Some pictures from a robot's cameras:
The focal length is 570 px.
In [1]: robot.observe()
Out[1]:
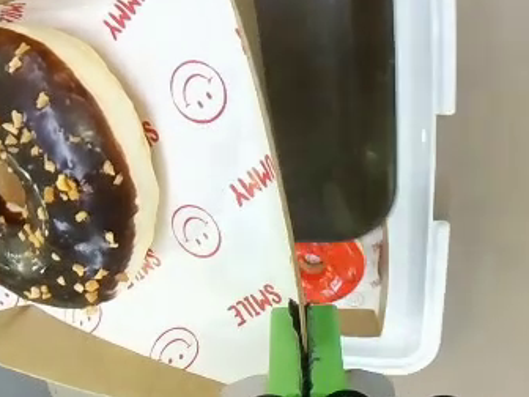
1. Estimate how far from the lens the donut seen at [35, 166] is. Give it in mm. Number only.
137
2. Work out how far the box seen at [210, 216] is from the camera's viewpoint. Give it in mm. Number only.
154
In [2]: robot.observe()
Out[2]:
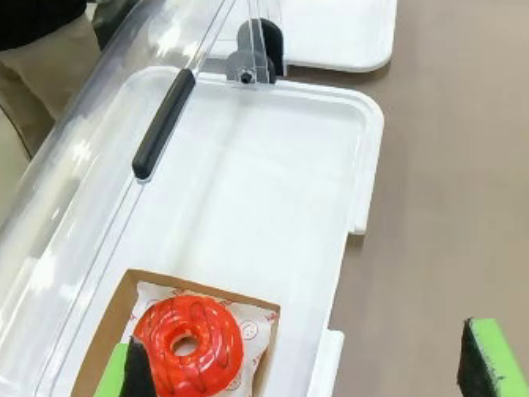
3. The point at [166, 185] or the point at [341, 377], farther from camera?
point at [166, 185]
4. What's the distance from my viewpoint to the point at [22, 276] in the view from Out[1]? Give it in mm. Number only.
161
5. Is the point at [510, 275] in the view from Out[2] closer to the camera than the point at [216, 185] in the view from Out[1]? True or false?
false
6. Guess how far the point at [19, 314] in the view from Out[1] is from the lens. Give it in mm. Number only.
203
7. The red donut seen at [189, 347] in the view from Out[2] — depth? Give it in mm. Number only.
460
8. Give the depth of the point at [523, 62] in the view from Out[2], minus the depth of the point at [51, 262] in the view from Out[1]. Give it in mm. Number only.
517
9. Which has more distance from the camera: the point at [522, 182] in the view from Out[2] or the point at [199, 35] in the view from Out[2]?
point at [522, 182] in the view from Out[2]
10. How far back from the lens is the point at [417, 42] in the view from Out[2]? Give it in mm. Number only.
697
